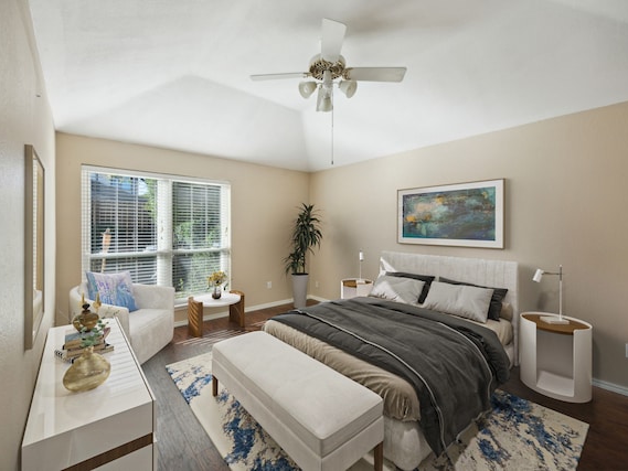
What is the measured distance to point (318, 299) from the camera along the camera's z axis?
5.59 meters

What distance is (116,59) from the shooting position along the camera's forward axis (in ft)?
7.04

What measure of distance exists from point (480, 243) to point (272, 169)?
354 cm

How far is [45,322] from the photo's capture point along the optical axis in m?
2.02

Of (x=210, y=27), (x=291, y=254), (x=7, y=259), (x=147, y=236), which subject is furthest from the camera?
(x=291, y=254)

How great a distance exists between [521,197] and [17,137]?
408 cm

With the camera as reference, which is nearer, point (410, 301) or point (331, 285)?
point (410, 301)

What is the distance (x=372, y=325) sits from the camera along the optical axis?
2.54 metres

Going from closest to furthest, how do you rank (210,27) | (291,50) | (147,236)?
(210,27), (291,50), (147,236)

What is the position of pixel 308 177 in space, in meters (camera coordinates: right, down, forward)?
(-0.13, -1.20, 5.81)

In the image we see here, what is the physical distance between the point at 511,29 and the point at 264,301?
4.70 m

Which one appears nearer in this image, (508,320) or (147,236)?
(508,320)

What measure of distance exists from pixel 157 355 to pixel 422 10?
13.5 feet

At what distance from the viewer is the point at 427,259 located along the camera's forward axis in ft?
12.6

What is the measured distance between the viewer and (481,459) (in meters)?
1.84

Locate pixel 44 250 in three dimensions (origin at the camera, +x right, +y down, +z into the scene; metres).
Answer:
(-1.88, 0.11, 1.92)

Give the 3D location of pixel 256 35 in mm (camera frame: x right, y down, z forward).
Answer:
(-475, -1632, 2303)

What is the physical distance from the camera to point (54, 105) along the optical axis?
2.61 m

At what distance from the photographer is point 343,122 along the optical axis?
3959 millimetres

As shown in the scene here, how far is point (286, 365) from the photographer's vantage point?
79.6 inches

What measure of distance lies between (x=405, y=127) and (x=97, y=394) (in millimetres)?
3917

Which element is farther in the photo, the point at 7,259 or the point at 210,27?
the point at 210,27

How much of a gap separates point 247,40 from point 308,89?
2.21 ft
